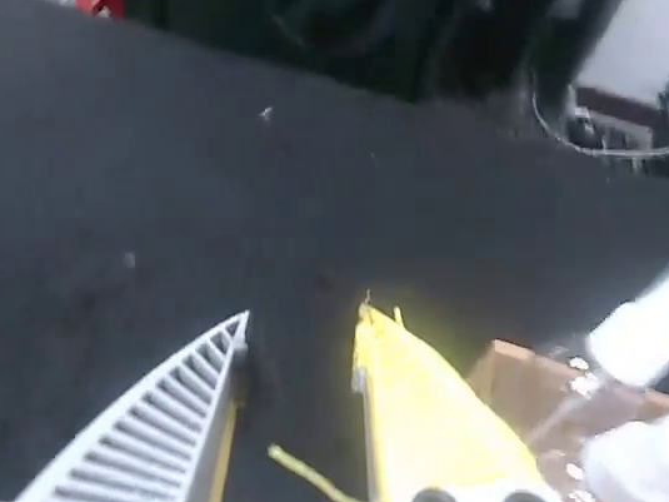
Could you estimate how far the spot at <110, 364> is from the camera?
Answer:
28.5 centimetres
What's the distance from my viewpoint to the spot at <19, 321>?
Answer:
29.2 centimetres
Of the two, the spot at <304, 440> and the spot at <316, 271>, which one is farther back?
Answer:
The spot at <316, 271>
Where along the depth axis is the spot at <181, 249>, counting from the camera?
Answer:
34.4 centimetres
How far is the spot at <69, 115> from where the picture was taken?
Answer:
41.3 centimetres
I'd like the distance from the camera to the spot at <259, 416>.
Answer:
28.1 centimetres
